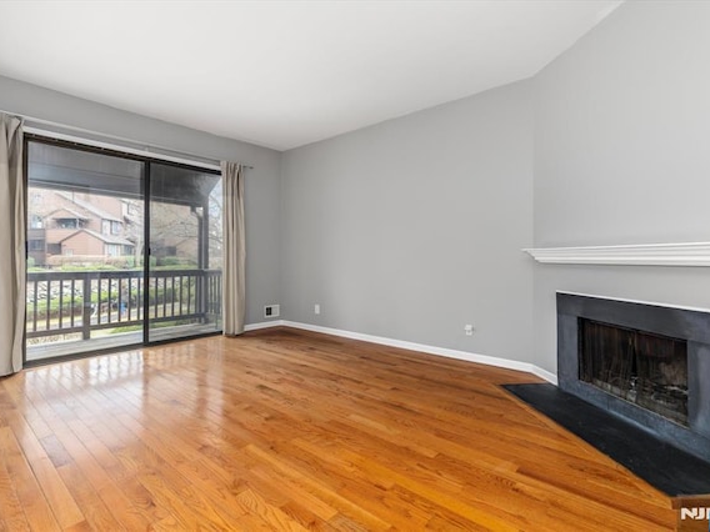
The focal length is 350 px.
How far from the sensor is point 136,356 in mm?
3752

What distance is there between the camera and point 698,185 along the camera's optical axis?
6.21 feet

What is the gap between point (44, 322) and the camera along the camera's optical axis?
3.66 metres

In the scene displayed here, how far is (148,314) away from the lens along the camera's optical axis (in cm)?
415

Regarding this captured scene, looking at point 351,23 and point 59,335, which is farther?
point 59,335

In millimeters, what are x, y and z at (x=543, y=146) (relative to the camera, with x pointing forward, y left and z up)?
(3012, -1600, 1014)

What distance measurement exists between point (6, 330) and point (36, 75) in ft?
7.44

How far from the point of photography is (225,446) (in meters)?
1.94

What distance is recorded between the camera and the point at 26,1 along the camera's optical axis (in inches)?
88.7

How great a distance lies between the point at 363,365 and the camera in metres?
3.44

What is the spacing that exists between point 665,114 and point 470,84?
64.9 inches

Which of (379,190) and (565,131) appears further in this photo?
(379,190)

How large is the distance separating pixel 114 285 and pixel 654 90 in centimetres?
509

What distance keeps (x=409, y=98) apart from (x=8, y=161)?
147 inches

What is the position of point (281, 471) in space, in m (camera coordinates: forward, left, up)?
(1.72, 0.35, -1.00)

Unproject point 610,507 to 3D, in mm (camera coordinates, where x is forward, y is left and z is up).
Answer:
(1455, -1051, -995)

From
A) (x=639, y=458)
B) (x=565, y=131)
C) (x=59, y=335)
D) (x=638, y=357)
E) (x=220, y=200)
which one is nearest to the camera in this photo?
(x=639, y=458)

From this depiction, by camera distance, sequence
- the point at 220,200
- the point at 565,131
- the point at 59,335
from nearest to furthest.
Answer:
the point at 565,131 → the point at 59,335 → the point at 220,200

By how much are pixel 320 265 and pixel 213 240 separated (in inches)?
57.8

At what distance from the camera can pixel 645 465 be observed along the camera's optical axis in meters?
1.74

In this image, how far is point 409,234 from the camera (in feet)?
13.2

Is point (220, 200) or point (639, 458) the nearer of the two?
point (639, 458)

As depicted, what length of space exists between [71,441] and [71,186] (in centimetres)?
278
